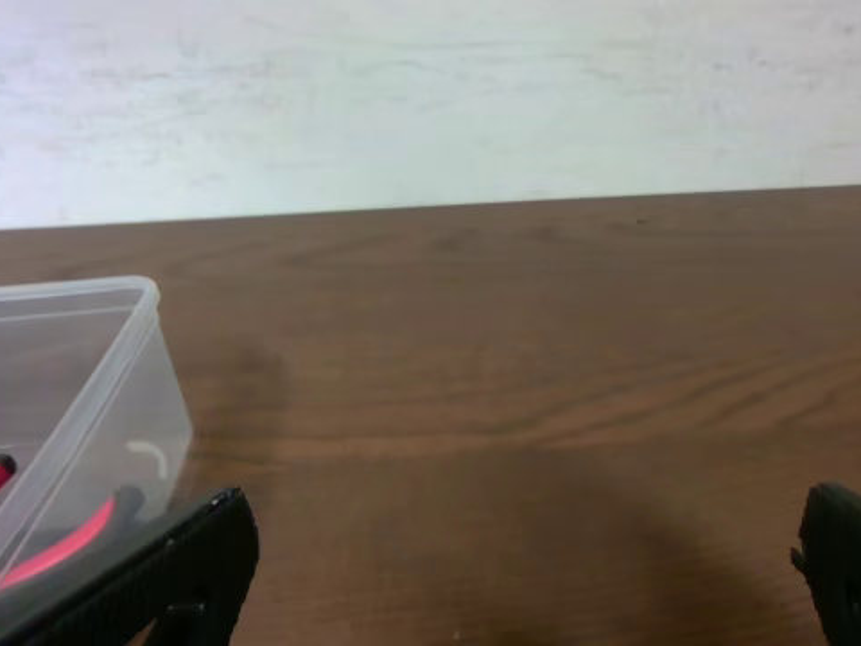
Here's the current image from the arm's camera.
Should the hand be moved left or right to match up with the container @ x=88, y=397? Left, no doubt.
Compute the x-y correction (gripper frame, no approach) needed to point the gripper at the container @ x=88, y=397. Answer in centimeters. Go 16.6 cm left and 4.8 cm down.
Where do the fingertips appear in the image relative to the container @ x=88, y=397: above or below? The fingertips appear below the container @ x=88, y=397 in the image.
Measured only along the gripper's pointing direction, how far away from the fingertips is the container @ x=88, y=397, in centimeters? That'd be 11.7 cm.
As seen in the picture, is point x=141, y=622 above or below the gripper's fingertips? Point x=141, y=622 appears below the gripper's fingertips in the picture.
